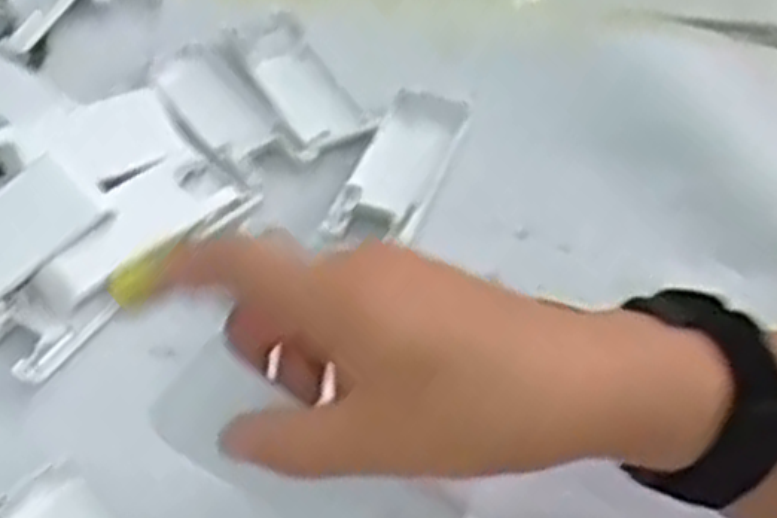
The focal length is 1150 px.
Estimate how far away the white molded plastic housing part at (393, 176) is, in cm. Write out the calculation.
Endpoints: (424, 91), (338, 243)
Actual size: about 8.2 cm
Size in the image = sqrt((424 - 338)^2 + (243 - 91)^2) = 175 px
Distance from the camera = focal length * actual size / size in the image = 1150 * 8.2 / 175 = 53.9 cm
